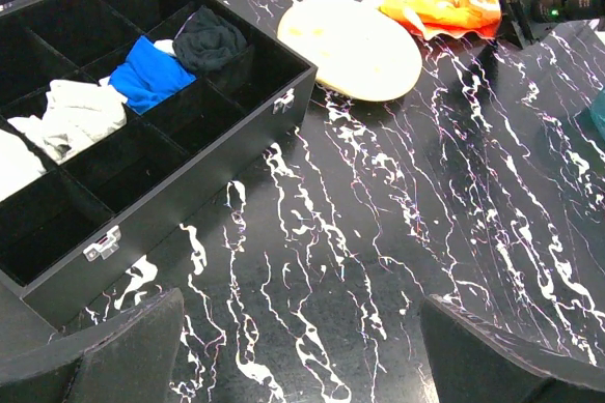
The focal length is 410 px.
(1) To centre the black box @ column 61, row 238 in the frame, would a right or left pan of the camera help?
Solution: left
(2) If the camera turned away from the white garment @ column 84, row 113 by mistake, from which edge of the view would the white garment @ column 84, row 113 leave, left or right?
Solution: left
